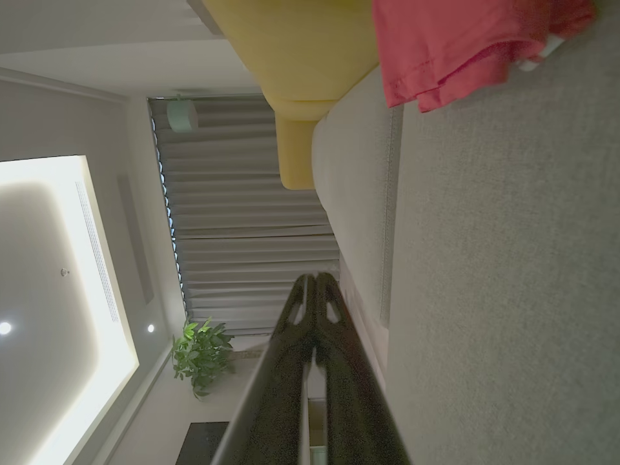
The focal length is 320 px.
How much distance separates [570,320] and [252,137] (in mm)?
3675

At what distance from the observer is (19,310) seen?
2176mm

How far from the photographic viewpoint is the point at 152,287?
381.4cm

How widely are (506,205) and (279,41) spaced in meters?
0.600

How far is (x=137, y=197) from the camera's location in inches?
142.42

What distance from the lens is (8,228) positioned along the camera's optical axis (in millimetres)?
2145

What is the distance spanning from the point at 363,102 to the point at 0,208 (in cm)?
260.8

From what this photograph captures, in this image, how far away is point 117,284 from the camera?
3.143m

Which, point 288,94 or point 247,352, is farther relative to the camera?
point 247,352

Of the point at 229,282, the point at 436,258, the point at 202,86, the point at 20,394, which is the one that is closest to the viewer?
the point at 436,258

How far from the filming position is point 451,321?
0.227 metres

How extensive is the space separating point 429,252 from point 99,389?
3.639 m

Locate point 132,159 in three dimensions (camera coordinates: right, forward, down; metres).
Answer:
(-1.941, 3.544, -0.800)

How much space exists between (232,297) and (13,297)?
2238mm

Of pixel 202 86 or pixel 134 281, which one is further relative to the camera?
pixel 134 281

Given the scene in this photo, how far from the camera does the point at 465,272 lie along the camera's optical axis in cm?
20.8

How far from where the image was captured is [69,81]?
95.51 inches

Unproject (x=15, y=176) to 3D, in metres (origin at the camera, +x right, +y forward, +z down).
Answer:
(-2.062, 2.209, -0.394)

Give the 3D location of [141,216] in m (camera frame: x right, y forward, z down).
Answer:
(-1.940, 3.677, -0.187)

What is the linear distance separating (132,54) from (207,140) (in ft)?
5.838

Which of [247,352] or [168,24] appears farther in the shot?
[247,352]

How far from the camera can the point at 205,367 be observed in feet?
10.603

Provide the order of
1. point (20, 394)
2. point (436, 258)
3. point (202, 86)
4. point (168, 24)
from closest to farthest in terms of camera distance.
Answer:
point (436, 258), point (168, 24), point (20, 394), point (202, 86)
